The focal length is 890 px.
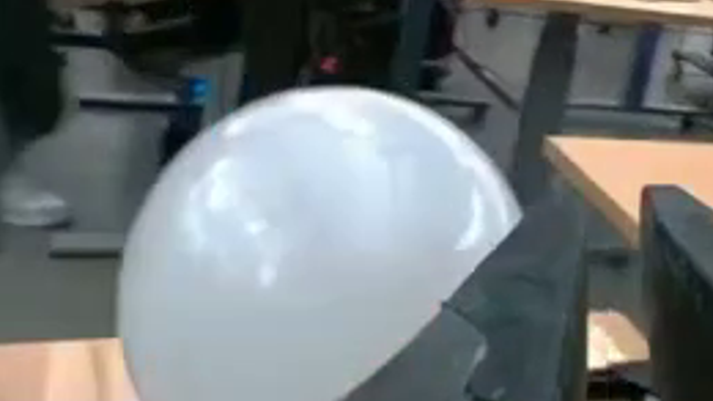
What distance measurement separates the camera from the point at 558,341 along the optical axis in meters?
0.068

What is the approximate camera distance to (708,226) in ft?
0.287

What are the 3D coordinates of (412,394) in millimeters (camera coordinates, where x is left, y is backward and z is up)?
(-4, -62, -13)

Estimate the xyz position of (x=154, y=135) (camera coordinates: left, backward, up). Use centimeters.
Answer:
(59.2, -282.5, 20.3)

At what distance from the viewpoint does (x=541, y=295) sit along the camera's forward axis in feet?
0.246

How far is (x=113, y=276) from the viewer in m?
2.142

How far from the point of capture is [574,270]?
8.0 centimetres

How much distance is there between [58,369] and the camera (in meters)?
0.750

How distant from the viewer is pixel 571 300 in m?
0.074

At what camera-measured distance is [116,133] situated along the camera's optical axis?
9.226 ft

